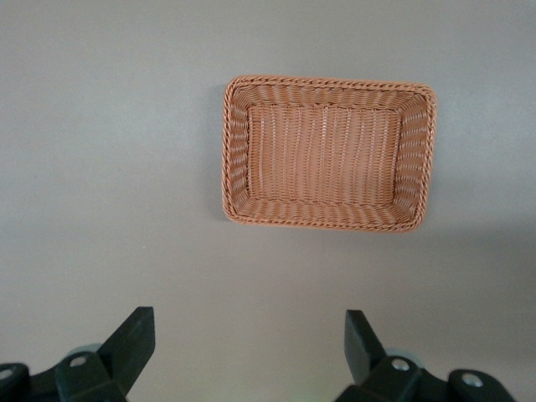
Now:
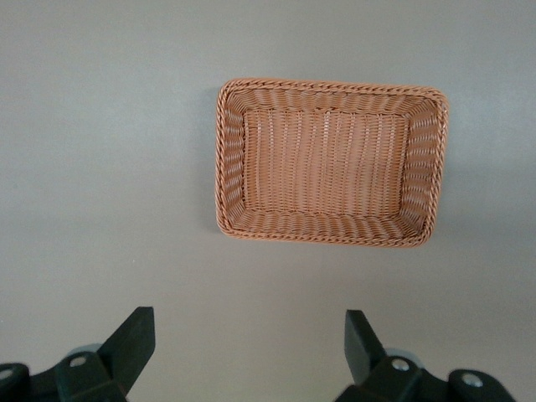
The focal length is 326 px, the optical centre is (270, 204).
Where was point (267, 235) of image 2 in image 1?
[269, 221]
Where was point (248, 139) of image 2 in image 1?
[252, 132]
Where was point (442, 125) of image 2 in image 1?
[431, 118]
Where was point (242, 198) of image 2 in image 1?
[246, 188]
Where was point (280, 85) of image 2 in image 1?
[281, 82]
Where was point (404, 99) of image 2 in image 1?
[396, 94]
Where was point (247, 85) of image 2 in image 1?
[251, 81]
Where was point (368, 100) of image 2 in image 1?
[363, 95]
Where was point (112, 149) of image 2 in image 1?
[126, 141]
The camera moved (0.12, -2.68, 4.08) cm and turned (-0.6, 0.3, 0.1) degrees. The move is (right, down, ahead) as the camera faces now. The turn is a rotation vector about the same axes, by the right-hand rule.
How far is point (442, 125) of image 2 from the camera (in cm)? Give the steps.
In image 1: (431, 118)
Lens distortion: small
With the camera's turn undone = (431, 118) rotated by (0.6, -0.3, -0.1) degrees = (429, 114)
Shift in x = 429 - 442 = -13 px
Pixels from centre = 429 - 270 = 159 px
Depth = (focal length × move right - pixels from centre × move ahead) / shift = (326 × 0.12 - 159 × 4.08) / (-13) = (39.12 - 648.72) / (-13) = -609.6 / (-13) = 46.9 cm
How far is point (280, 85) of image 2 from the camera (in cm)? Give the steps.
In image 1: (281, 82)
Lens distortion: small
With the camera's turn undone = (281, 82) rotated by (0.6, -0.3, -0.1) degrees = (279, 78)
Shift in y = 78 - 85 = -7 px, too small to triangulate
Depth by eye ≈ 48.0 cm
